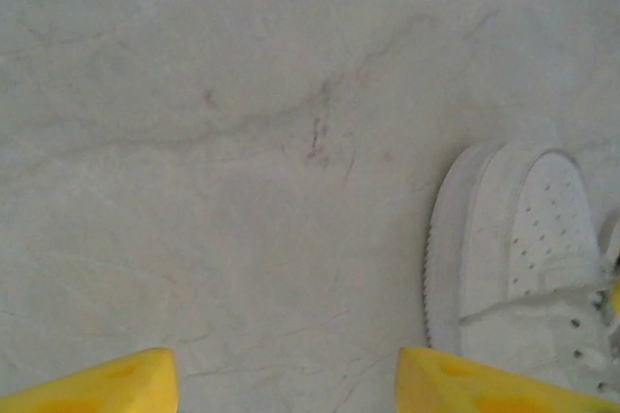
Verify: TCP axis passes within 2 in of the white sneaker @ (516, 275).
no
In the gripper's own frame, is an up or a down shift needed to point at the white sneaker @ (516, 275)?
down
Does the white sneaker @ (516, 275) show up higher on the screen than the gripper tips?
yes
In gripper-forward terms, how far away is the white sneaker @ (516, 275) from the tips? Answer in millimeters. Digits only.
100
